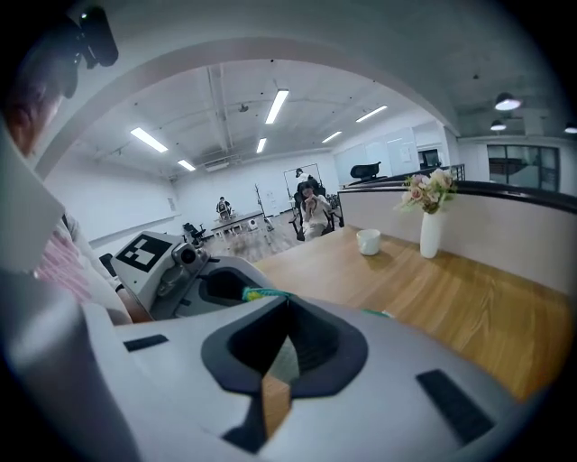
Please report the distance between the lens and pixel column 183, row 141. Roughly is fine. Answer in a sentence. It's 313 centimeters away.
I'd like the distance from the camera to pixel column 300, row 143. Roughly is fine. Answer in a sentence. The depth is 540 centimeters.
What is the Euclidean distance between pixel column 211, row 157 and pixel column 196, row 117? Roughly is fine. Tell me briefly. About 248 centimeters, straight-line.
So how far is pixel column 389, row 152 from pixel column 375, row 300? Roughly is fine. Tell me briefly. Approximately 528 centimeters.
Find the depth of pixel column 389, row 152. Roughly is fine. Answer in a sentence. Its depth is about 355 centimeters.
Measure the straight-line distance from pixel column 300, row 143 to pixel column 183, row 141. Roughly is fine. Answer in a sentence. They're about 453 centimeters apart.
